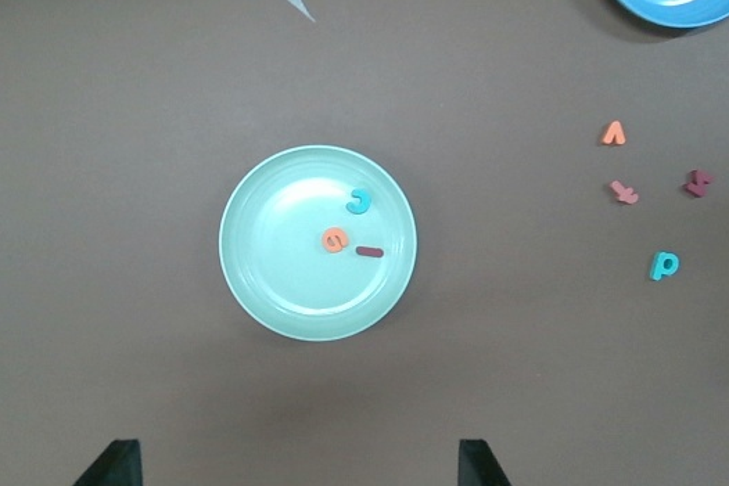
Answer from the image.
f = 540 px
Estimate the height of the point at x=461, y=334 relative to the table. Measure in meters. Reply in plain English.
The point at x=461, y=334 is 0.000 metres above the table.
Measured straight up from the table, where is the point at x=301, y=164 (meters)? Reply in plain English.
Relative to the table, the height of the point at x=301, y=164 is 0.015 metres.
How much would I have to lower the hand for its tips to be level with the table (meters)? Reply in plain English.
The tool tip's height over the table is 0.401 metres.
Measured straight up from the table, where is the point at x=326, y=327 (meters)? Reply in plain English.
Relative to the table, the height of the point at x=326, y=327 is 0.017 metres.
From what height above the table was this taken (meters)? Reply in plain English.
The lens's height over the table is 0.560 metres.
